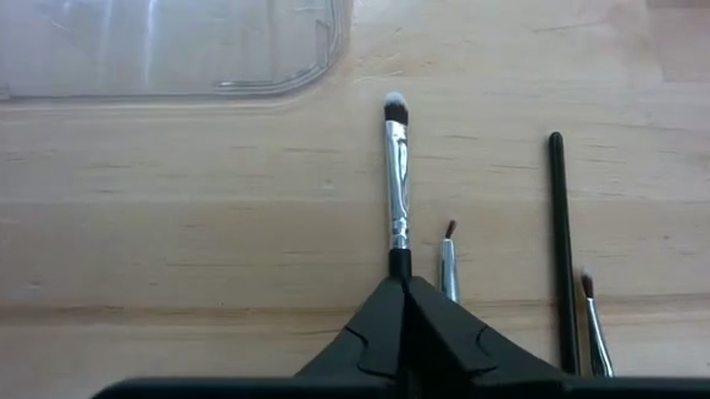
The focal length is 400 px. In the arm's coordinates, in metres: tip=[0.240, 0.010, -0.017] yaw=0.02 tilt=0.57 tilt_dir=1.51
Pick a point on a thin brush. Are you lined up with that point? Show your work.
Thin brush: at (600, 358)
Going straight down, the gripper lands at: (402, 292)
Error right in the image ≈ 0.055 m
Error up in the image ≈ -0.018 m
Image right, in the arm's axes = (cos(yaw), sin(yaw)) = (cos(0.02), sin(0.02)) = (1.000, 0.020)
Image up, in the arm's axes = (-sin(yaw), cos(yaw)) = (-0.020, 1.000)
Move = error right · image right + error up · image up = 0.055 · (1.000, 0.020) + (-0.018) · (-0.020, 1.000) = (0.055, -0.017) m
Target = tip + move = (0.240, 0.010) + (0.055, -0.017) = (0.295, -0.007) m
Distance to move = √(0.055² + (-0.017)²) = 0.058 m
Lined up (within 0.02 m)? 0.058 ≥ 0.02, so no
